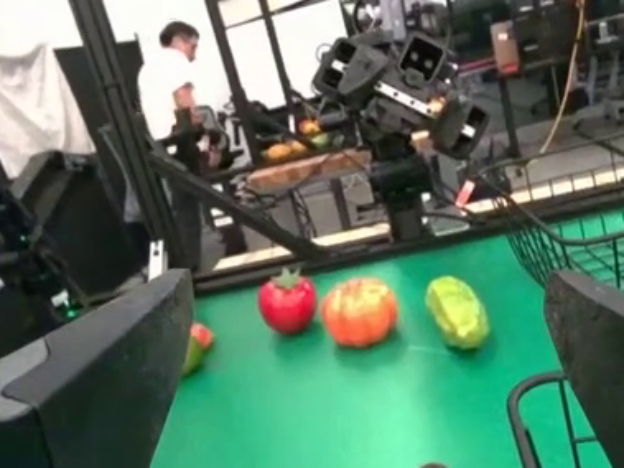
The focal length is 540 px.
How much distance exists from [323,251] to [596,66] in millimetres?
3578

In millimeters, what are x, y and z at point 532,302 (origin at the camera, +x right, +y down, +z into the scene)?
(236, 73, 569)

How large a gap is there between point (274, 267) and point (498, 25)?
3199 mm

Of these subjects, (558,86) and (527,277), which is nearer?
(527,277)

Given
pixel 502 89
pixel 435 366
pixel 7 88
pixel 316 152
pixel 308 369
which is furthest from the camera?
pixel 502 89

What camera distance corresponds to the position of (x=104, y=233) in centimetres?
359.5

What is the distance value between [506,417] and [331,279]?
387 millimetres

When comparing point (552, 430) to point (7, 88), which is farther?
point (7, 88)

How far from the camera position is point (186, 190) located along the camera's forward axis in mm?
801

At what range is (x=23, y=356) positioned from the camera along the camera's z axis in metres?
0.07

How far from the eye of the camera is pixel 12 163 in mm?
2990

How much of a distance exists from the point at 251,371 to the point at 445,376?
0.22 m

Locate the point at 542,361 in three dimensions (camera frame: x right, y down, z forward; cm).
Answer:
(20.1, 11.1, 46.5)

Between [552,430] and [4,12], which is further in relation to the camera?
[4,12]

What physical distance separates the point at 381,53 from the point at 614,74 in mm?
3719

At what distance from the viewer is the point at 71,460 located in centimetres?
6.8

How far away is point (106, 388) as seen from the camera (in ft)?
0.25

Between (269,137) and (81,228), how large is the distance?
1952 mm

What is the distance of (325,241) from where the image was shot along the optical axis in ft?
2.98

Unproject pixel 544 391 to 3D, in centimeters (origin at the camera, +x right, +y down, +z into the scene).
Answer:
(18.7, 12.6, 43.0)

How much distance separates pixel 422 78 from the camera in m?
0.59

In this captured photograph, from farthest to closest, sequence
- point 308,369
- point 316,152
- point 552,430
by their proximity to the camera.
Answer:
point 316,152, point 308,369, point 552,430

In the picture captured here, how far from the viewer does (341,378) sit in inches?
21.04
